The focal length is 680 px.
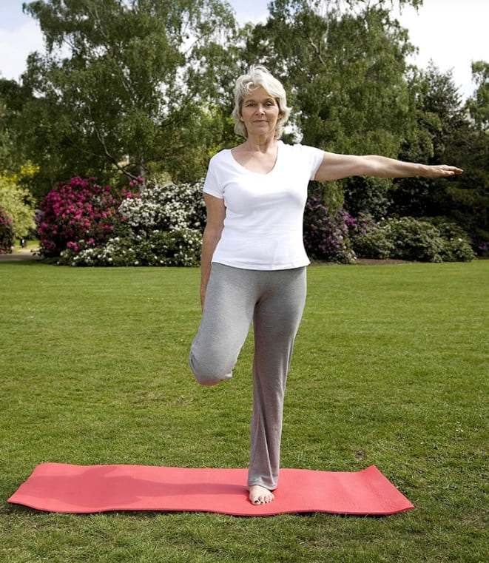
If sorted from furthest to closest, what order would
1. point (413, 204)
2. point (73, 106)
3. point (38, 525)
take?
point (413, 204) → point (73, 106) → point (38, 525)

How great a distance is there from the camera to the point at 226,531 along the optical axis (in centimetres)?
313

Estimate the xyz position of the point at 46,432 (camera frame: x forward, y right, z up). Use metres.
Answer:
(4.71, -1.37, -1.04)

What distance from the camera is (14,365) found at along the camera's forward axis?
6.74 meters

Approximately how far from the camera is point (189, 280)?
579 inches

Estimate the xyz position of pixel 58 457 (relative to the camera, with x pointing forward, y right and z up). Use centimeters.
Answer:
(420, -114, -108)

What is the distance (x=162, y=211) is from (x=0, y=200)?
15415mm

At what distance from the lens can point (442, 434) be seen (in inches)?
182

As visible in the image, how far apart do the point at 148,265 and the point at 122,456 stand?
15438mm

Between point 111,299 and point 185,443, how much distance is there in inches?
280

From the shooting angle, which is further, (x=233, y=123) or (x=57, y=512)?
(x=233, y=123)

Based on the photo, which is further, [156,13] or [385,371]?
[156,13]

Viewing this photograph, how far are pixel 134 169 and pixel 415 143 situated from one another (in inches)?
387

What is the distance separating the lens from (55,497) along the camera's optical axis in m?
3.50

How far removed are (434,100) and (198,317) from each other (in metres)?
21.9

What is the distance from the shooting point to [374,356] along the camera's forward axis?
23.3 feet

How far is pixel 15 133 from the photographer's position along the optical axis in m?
22.3

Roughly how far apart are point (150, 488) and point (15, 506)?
68 cm

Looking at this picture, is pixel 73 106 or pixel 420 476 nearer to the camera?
pixel 420 476

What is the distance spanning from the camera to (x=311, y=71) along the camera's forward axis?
74.4 ft

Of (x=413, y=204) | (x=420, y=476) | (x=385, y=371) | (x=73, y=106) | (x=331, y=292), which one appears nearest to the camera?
(x=420, y=476)

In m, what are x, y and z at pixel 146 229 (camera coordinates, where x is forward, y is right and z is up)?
(20.62, -2.94, 1.56)

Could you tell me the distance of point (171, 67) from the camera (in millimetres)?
22016
